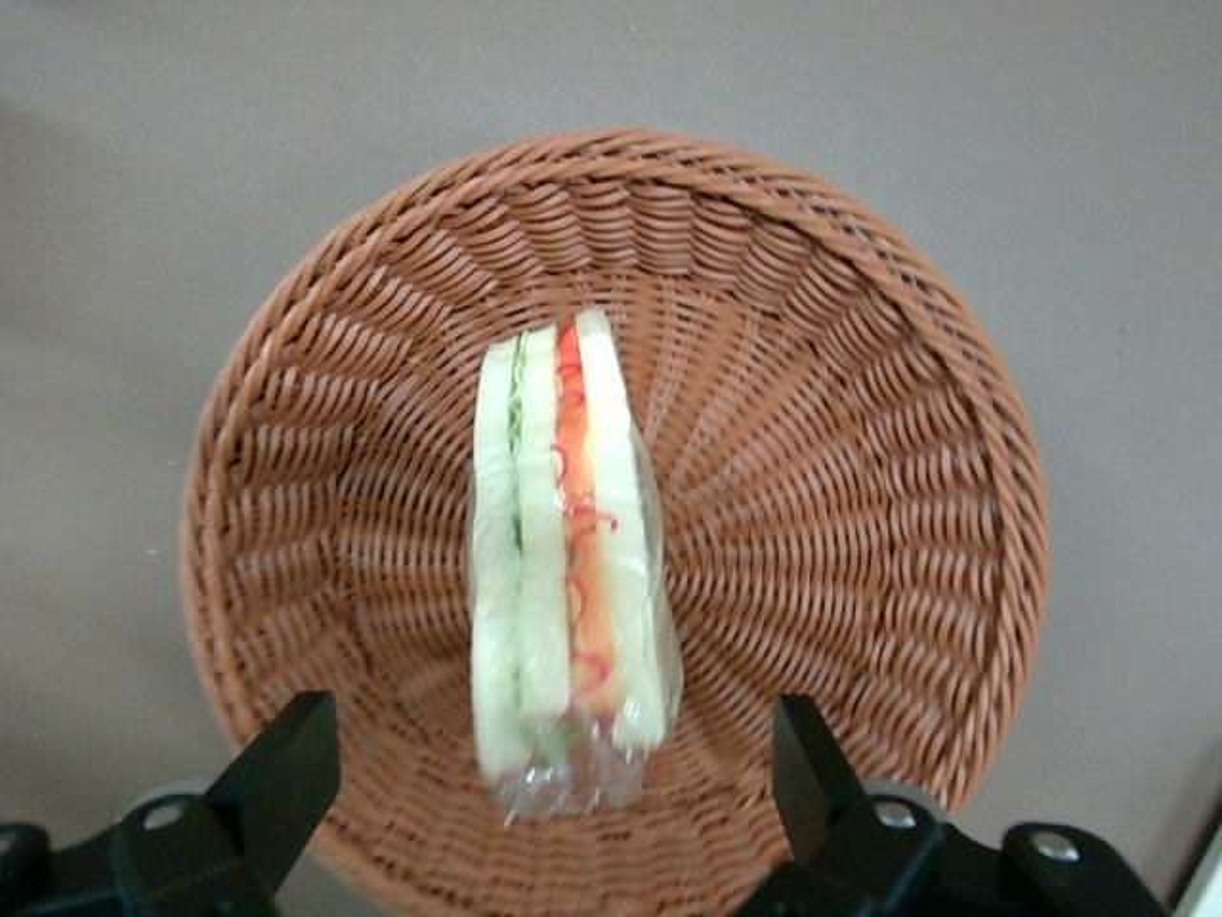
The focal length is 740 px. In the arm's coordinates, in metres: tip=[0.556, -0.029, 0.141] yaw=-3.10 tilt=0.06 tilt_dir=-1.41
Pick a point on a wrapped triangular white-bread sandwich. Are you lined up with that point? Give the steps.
Wrapped triangular white-bread sandwich: at (568, 554)
Where the gripper would land: (567, 666)
Offset right in the image ≈ 0.000 m
Offset up in the image ≈ 0.025 m
Image right, in the arm's axes = (cos(yaw), sin(yaw)) = (cos(-3.10), sin(-3.10)) = (-0.999, -0.042)
Image up, in the arm's axes = (-sin(yaw), cos(yaw)) = (0.042, -0.999)
Move = offset right × image right + offset up × image up = 0.000 × (-0.999, -0.042) + 0.025 × (0.042, -0.999) = (0.001, -0.025) m
Goal = tip + move = (0.556, -0.029) + (0.001, -0.025) = (0.557, -0.054) m
Length of the move = √(0.001² + (-0.025)²) = 0.025 m
Lined up (within 0.02 m)? 0.025 ≥ 0.02, so no
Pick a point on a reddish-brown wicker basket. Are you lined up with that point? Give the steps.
Reddish-brown wicker basket: at (860, 480)
Where the gripper would land: (567, 666)
Offset right in the image ≈ 0.107 m
Offset up in the image ≈ 0.033 m
Image right, in the arm's axes = (cos(yaw), sin(yaw)) = (cos(-3.10), sin(-3.10)) = (-0.999, -0.042)
Image up, in the arm's axes = (-sin(yaw), cos(yaw)) = (0.042, -0.999)
Move = offset right × image right + offset up × image up = 0.107 × (-0.999, -0.042) + 0.033 × (0.042, -0.999) = (-0.106, -0.037) m
Goal = tip + move = (0.556, -0.029) + (-0.106, -0.037) = (0.450, -0.066) m
Length of the move = √((-0.106)² + (-0.037)²) = 0.112 m
Lined up (within 0.02 m)? 0.112 ≥ 0.02, so no
